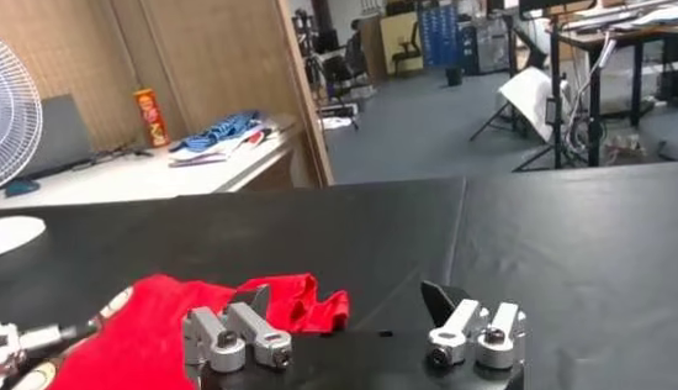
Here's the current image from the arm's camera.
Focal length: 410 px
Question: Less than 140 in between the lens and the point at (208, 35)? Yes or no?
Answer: Yes

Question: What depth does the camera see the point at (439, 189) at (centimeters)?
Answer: 58.1 cm

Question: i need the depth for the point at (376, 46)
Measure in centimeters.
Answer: 672.2 cm

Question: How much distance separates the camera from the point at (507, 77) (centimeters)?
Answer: 515.6 cm

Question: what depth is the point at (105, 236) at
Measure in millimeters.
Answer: 700 mm

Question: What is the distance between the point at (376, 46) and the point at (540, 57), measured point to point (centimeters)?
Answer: 371.5 cm

